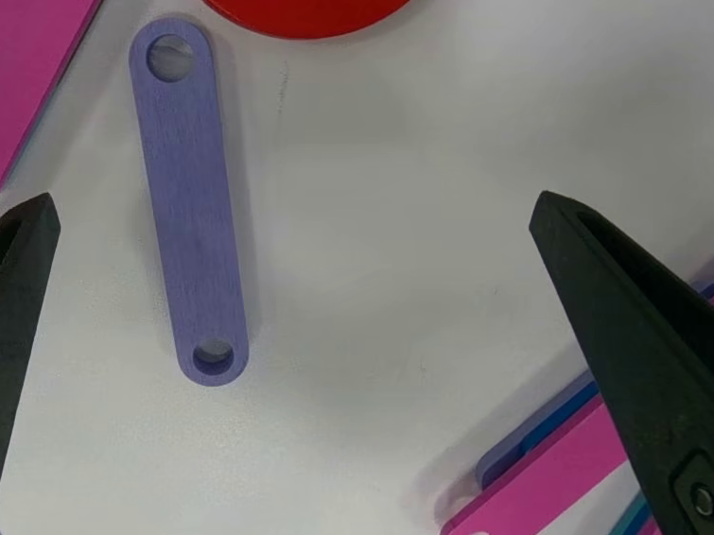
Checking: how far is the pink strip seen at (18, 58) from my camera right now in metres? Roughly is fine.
approx. 0.11 m
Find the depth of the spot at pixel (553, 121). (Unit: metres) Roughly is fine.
approx. 0.16 m
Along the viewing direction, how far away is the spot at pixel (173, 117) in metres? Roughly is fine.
approx. 0.13 m
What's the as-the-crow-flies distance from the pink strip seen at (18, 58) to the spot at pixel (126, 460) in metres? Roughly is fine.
approx. 0.11 m
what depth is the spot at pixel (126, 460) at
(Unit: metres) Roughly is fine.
approx. 0.16 m
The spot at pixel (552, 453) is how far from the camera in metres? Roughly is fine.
approx. 0.18 m
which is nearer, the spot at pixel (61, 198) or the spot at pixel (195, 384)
the spot at pixel (61, 198)
